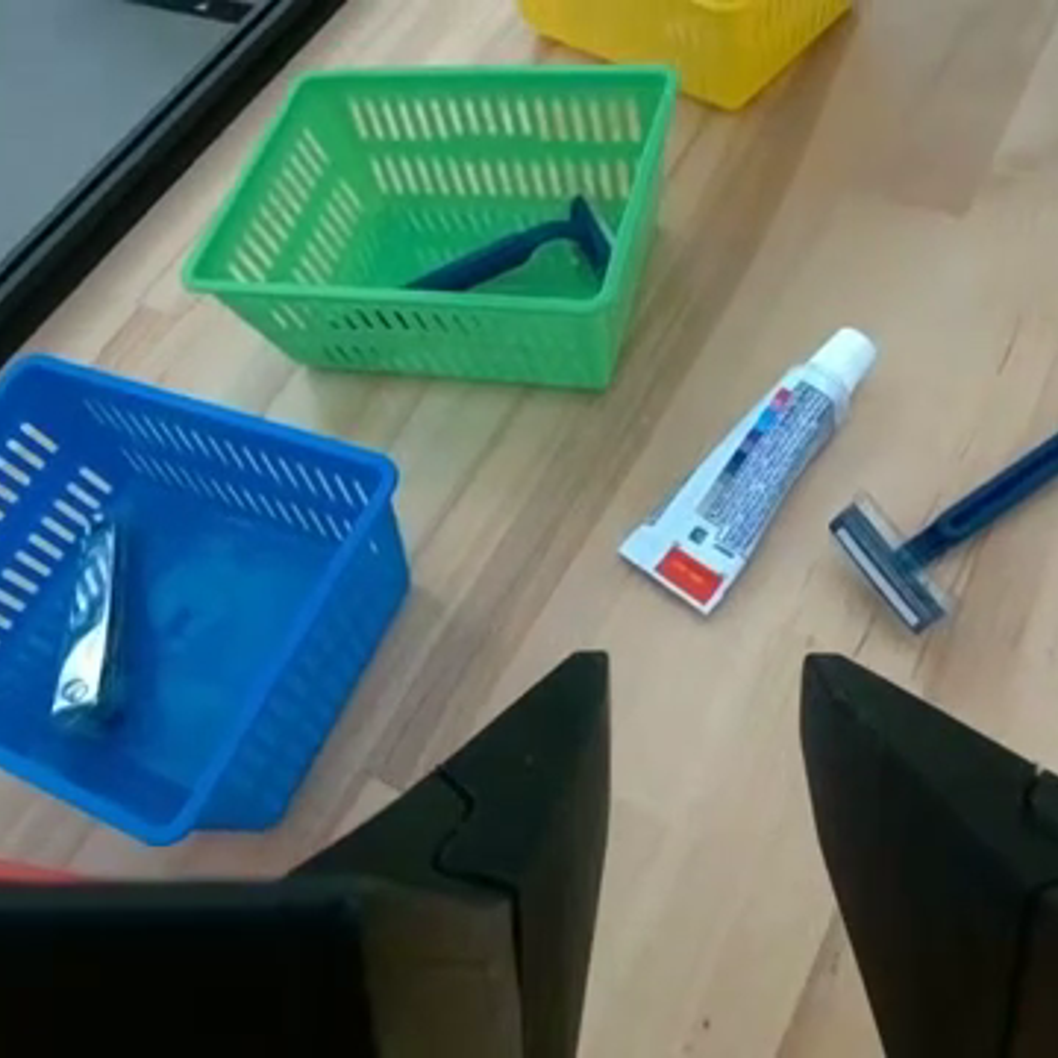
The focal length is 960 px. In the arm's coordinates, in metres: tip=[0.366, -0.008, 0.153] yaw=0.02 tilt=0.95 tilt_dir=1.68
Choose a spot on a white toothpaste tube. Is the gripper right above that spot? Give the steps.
White toothpaste tube: pixel (692, 545)
Where the gripper would land: (748, 959)
Error right in the picture ≈ -0.009 m
Error up in the picture ≈ 0.115 m
Picture right, in the arm's axes = (cos(yaw), sin(yaw)) = (cos(0.02), sin(0.02)) = (1.000, 0.020)
Picture up, in the arm's axes = (-sin(yaw), cos(yaw)) = (-0.020, 1.000)
Move = error right × picture right + error up × picture up = -0.009 × (1.000, 0.020) + 0.115 × (-0.020, 1.000) = (-0.011, 0.115) m
Target = tip + move = (0.366, -0.008) + (-0.011, 0.115) = (0.355, 0.107) m
Distance to move = √((-0.011)² + 0.115²) = 0.116 m
Lined up (within 0.02 m)? 0.116 ≥ 0.02, so no
